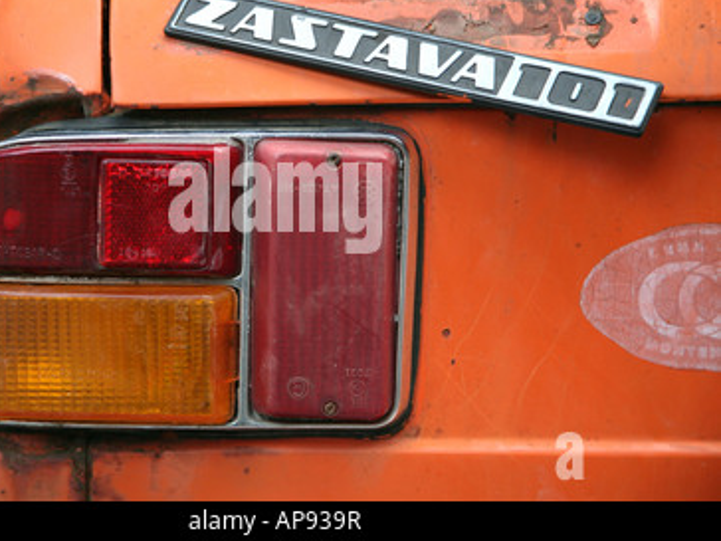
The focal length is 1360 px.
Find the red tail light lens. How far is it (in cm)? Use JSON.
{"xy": [86, 211], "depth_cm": 67.6}
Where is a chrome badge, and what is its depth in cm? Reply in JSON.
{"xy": [414, 60], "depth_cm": 68.4}
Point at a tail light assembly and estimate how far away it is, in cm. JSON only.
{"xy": [175, 280], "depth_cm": 68.0}
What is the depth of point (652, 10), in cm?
68.9
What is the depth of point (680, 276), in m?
0.688
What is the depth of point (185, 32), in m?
0.689
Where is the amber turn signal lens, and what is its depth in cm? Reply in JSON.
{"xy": [72, 349], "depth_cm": 67.8}
